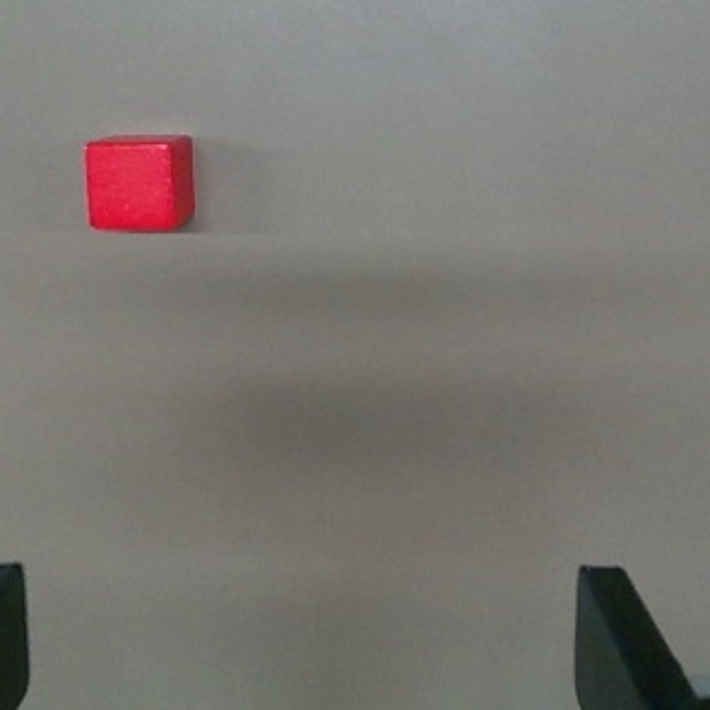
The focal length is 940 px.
[request] Tell me the width of the red block @ [140, 174] in the real world. Measure in inches. Round it.
[reply] Roughly 2 inches.
[request] Guess how far the red block @ [140, 174] is from the lens. Measure in inches. Round it.
[reply] I'd say 20 inches.
